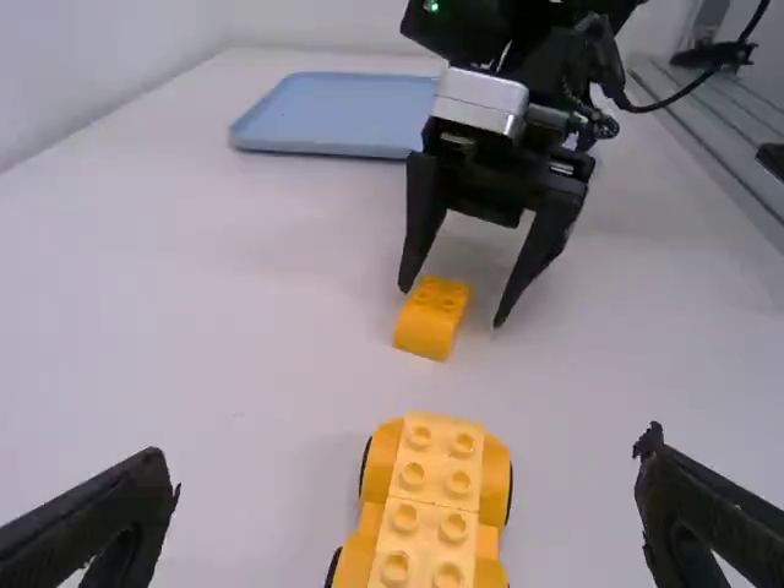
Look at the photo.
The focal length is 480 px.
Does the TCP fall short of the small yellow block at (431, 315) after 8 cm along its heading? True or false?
true
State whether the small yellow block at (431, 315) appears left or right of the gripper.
right
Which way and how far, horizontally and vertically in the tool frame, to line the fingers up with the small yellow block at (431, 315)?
right: 1.6 cm; down: 5.3 cm
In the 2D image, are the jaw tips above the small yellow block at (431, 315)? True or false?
false
